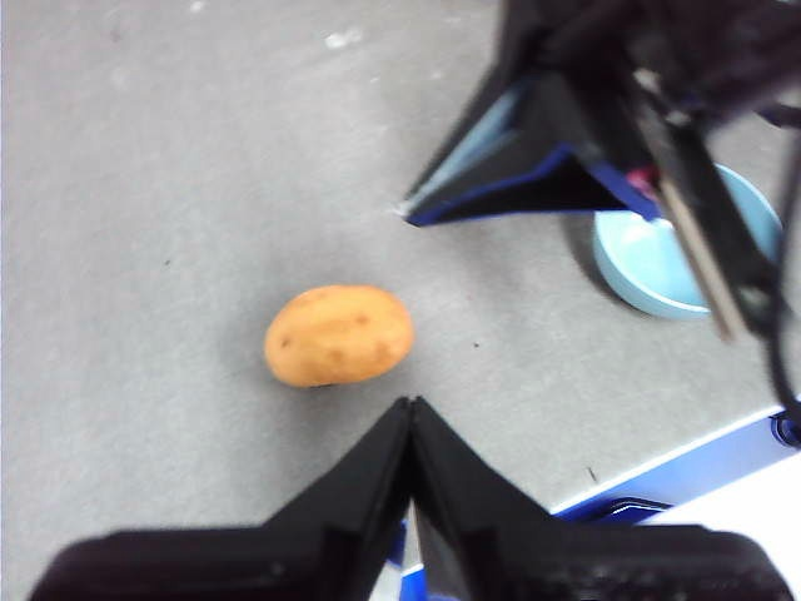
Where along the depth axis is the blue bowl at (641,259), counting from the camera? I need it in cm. 42.4 centimetres
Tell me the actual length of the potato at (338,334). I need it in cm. 9.0 centimetres
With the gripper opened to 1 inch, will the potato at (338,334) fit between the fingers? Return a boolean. false
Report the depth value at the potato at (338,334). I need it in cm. 33.4 centimetres
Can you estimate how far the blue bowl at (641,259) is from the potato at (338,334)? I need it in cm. 23.7 centimetres
